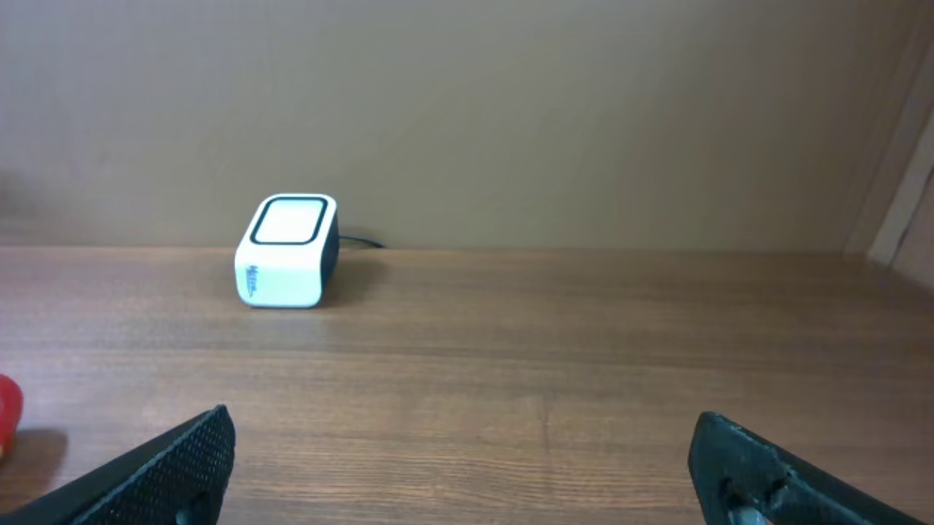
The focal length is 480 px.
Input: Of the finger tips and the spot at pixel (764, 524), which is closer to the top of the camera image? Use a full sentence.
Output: The finger tips are closer to the top edge than the spot at pixel (764, 524).
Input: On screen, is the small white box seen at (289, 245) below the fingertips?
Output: No.
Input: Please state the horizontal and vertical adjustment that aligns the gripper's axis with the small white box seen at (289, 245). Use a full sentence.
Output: The sideways and vertical offset from the gripper's axis to the small white box seen at (289, 245) is 181 mm left and 117 mm down.
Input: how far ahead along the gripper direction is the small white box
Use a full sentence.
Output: Along where the gripper points, the separation between its tips and the small white box is 378 mm.
